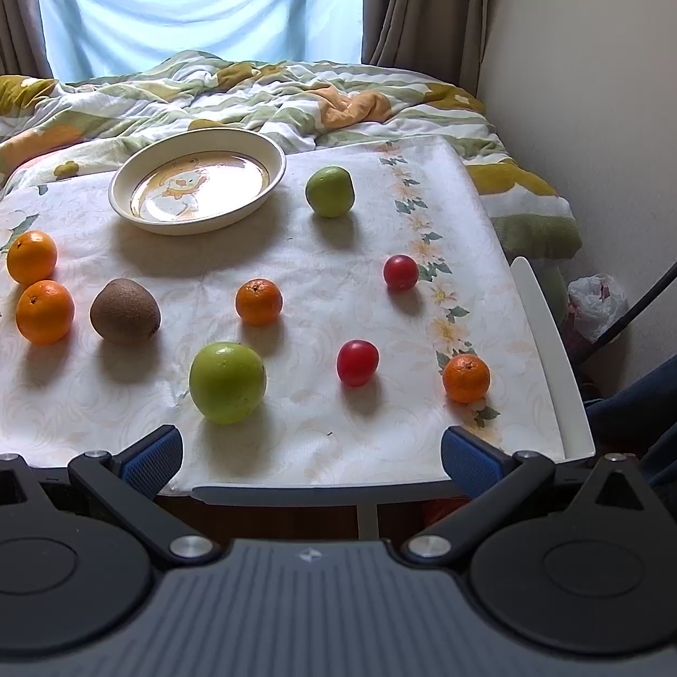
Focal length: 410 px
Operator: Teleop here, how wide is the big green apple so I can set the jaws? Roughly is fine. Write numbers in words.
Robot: five centimetres
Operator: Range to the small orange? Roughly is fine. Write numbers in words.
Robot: twenty-six centimetres
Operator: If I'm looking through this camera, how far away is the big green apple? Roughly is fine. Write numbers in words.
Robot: twenty-four centimetres
